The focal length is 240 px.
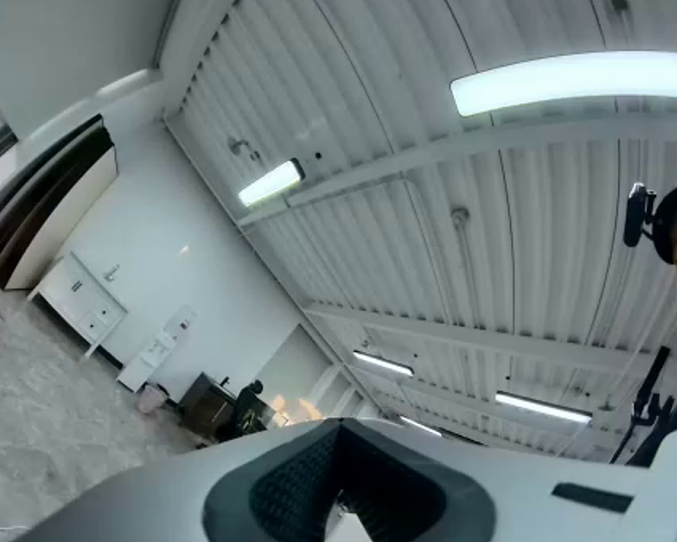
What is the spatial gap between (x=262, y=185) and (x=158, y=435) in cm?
293.8

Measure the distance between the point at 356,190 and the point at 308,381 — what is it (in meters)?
4.248

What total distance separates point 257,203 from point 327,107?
77.26 inches

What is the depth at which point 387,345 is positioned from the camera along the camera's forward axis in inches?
159.21

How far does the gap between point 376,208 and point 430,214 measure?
0.521 metres

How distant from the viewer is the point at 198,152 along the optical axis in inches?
126.62

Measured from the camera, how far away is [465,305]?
92.72 inches

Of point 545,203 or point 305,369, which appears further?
point 305,369

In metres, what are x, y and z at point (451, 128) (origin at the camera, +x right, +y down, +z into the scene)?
(0.740, -0.965, 1.423)

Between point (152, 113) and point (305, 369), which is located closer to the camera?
point (152, 113)

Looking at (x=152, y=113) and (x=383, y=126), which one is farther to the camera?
(x=152, y=113)

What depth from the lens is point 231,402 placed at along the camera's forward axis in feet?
10.275

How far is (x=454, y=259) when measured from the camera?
2116mm

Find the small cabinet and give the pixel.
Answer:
[83, 302]

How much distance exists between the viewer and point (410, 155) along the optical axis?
5.089 feet

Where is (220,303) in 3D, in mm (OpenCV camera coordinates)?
(-1934, 505, 3680)

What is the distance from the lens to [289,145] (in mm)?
2339

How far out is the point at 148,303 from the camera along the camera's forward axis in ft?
9.531
